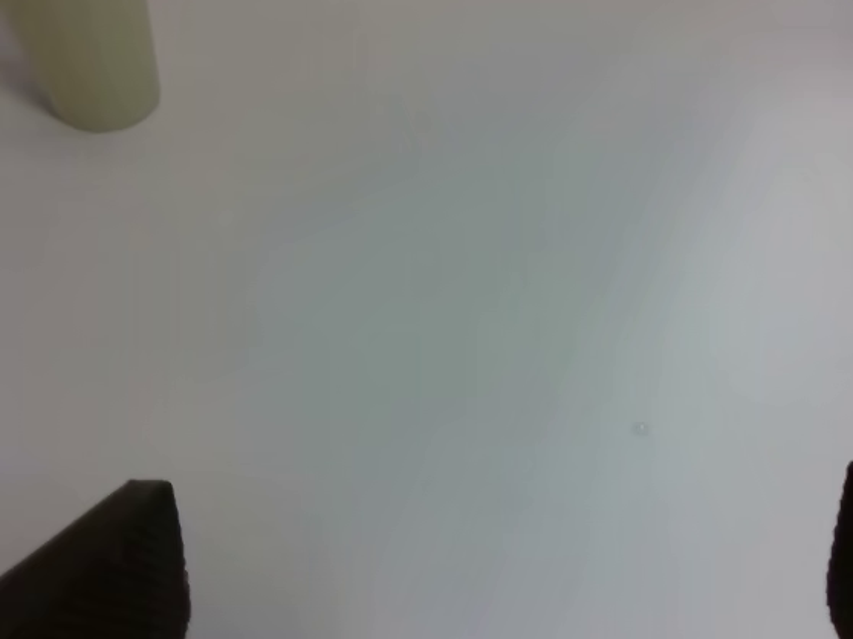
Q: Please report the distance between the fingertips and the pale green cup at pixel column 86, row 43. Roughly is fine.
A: Roughly 38 centimeters.
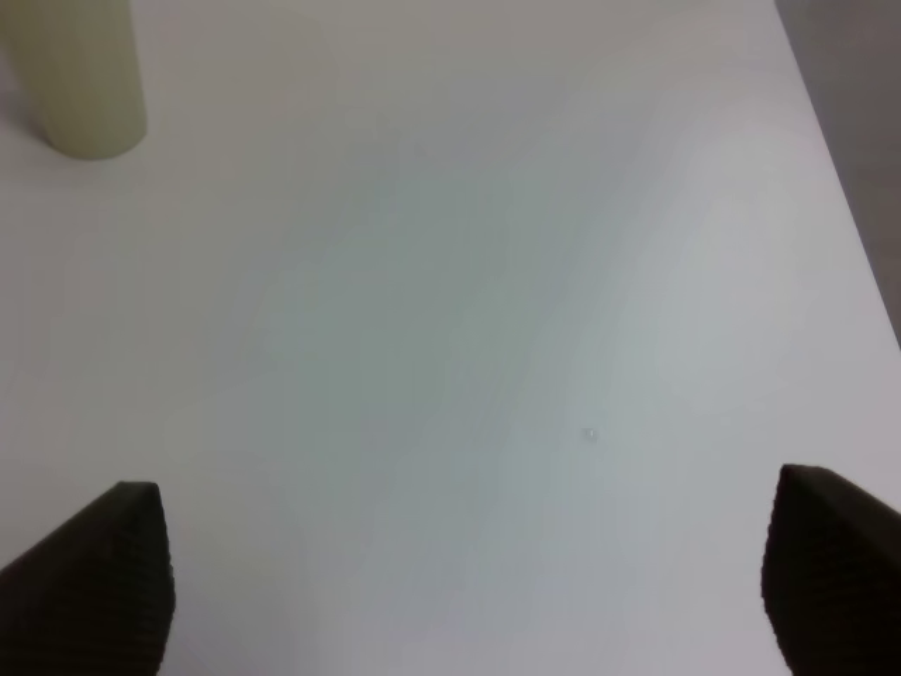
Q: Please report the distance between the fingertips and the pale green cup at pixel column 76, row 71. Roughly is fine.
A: Roughly 38 centimeters.
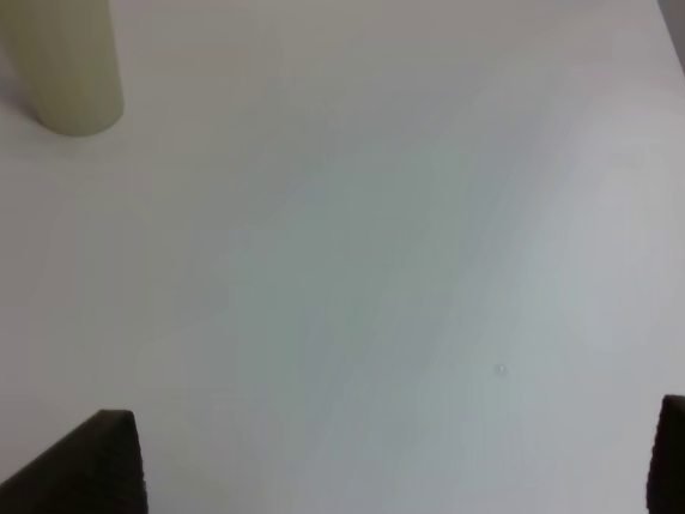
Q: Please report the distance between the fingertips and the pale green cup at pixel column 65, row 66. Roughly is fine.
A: Roughly 38 centimeters.
